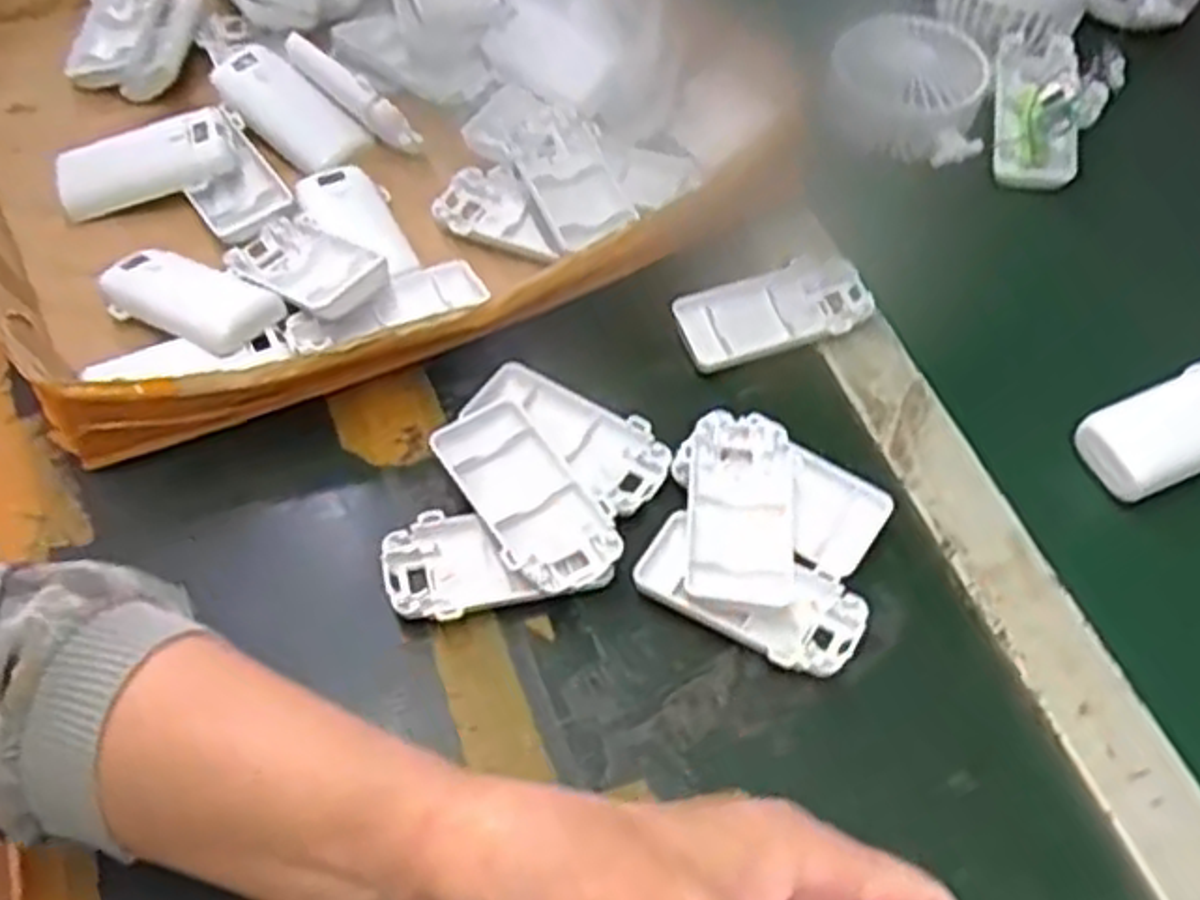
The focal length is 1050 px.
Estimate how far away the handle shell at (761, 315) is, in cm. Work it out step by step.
Endpoints: (684, 342), (864, 282)
Actual size ≈ 9.5 cm
Size in pixels = √((864 − 684)² + (342 − 282)²) = 190 px
Depth = focal length × actual size / size in pixels = 1050 × 9.5 / 190 = 52.5 cm
